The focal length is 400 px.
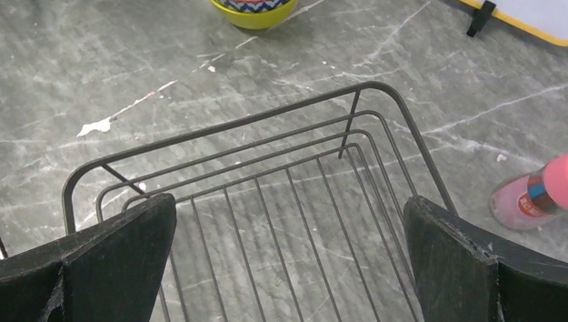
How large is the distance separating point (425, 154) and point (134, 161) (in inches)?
10.96

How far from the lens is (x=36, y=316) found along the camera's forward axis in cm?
7.6

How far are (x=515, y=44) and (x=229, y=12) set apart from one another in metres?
0.319

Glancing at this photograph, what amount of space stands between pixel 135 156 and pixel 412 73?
0.302 metres

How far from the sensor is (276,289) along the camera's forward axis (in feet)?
1.182

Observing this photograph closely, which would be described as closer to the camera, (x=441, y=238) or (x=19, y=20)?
(x=441, y=238)

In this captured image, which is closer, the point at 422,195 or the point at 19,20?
the point at 422,195

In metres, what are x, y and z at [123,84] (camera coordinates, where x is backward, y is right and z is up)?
(-0.426, -0.171, 0.082)

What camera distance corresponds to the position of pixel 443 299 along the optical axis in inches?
4.12

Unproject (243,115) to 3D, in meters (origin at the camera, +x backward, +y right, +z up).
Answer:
(-0.412, -0.042, 0.048)

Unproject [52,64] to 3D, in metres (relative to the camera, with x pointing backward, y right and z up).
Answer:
(-0.436, -0.251, 0.105)

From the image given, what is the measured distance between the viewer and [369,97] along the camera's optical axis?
0.414 metres

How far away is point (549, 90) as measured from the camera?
1.350 ft

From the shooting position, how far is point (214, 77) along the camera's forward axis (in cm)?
42.5

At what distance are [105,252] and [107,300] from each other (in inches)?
0.49

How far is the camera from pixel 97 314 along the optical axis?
0.318ft

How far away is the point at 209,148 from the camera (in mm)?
402

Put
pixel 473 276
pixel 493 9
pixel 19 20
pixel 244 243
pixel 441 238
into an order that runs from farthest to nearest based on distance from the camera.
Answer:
1. pixel 19 20
2. pixel 493 9
3. pixel 244 243
4. pixel 441 238
5. pixel 473 276

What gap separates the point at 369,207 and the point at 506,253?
11.74 inches

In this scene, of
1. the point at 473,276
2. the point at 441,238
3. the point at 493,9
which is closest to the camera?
the point at 473,276

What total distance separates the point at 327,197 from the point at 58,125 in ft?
0.934

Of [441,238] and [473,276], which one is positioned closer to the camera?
[473,276]

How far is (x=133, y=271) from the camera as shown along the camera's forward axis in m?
0.116
